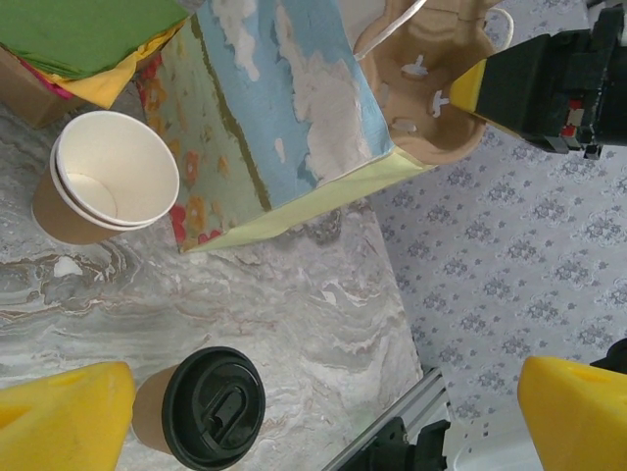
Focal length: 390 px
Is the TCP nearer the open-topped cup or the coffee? coffee
